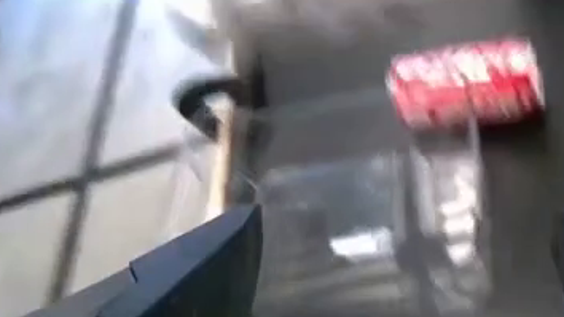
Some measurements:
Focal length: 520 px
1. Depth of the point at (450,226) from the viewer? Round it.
Approximately 42 cm.
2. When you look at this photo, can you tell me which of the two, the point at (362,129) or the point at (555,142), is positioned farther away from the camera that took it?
The point at (362,129) is further.
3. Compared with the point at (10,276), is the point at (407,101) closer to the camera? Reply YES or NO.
YES
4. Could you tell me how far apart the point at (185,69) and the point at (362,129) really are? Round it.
That's roughly 180 cm.
